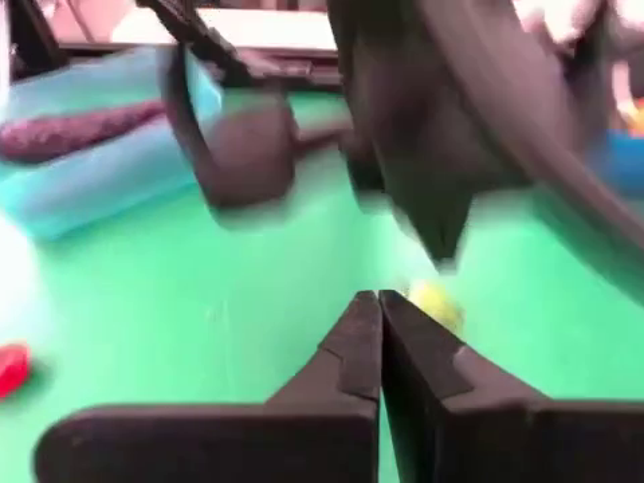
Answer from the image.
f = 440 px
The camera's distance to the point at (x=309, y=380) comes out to 2.5in.
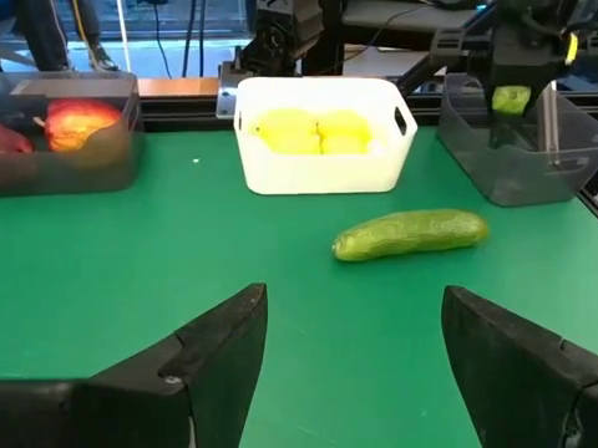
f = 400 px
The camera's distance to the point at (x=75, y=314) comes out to 13.5in.
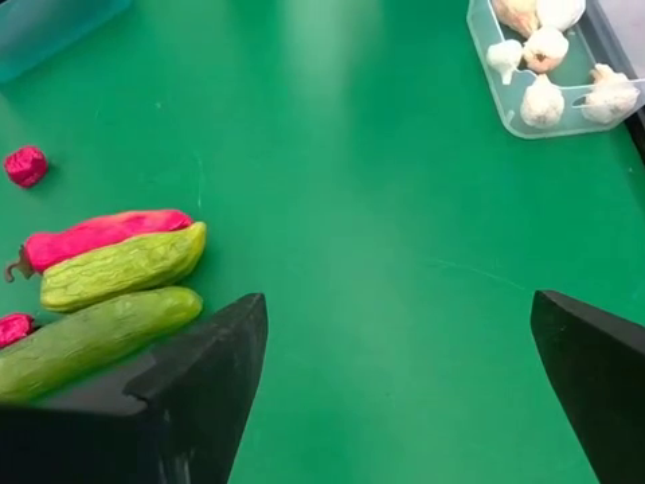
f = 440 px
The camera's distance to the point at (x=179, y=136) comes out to 16.9in.
